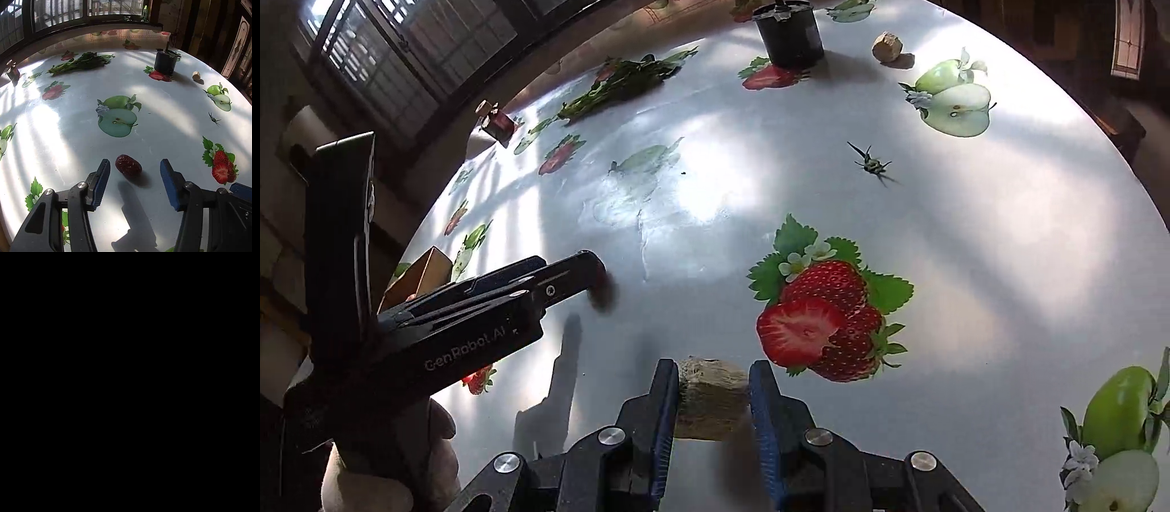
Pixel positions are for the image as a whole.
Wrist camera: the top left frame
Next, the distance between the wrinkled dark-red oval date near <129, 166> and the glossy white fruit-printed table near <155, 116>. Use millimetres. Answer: roughly 99 mm
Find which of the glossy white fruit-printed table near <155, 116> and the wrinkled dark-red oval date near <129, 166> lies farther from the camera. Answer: the glossy white fruit-printed table
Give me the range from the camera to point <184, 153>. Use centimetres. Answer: roughly 14.9 cm
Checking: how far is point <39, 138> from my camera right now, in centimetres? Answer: roughly 15.8 cm
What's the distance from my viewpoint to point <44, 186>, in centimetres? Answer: roughly 11.5 cm
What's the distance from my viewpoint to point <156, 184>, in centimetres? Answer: roughly 12.5 cm
